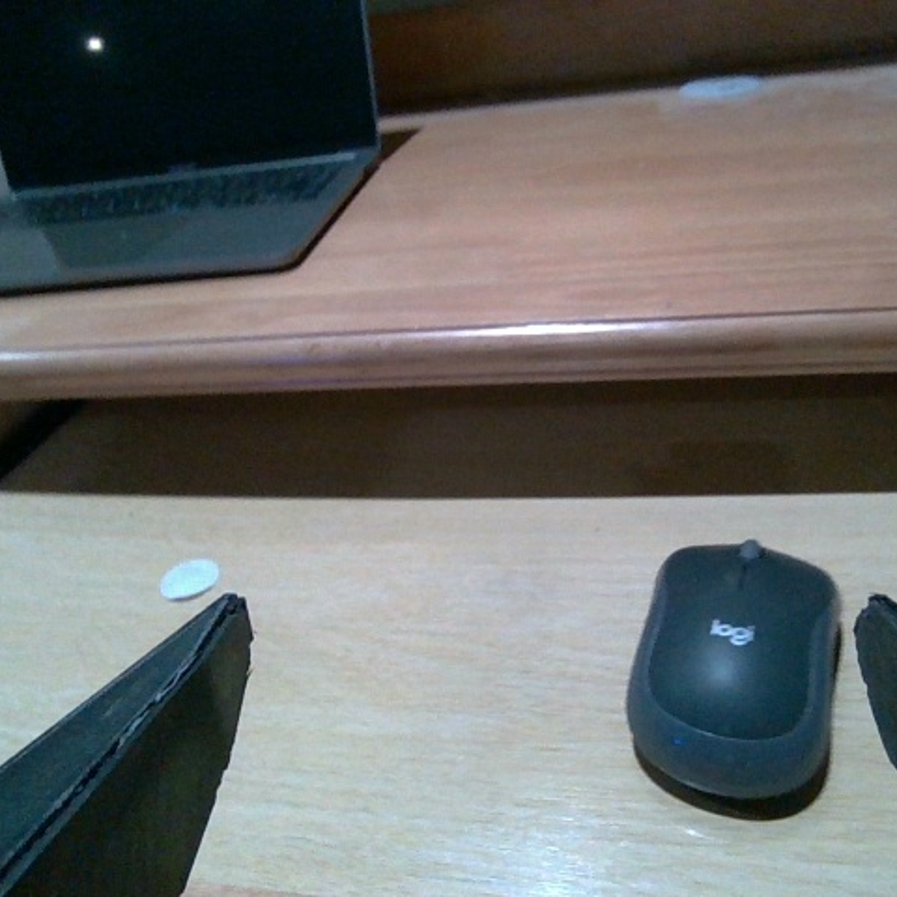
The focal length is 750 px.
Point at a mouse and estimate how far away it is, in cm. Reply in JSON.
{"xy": [733, 666], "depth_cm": 20.7}
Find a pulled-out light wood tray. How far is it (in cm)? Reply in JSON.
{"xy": [432, 654], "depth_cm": 27.2}
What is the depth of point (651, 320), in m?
0.29
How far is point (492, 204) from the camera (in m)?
0.44
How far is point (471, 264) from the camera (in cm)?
36.1
